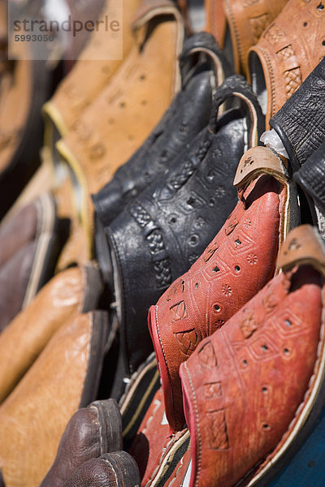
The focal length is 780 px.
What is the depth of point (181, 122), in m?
0.519
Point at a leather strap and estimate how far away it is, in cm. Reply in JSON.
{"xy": [249, 103], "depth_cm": 43.4}
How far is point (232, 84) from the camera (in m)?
0.444
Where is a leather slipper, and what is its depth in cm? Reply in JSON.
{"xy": [177, 217], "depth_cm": 46.0}
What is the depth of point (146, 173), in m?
0.532
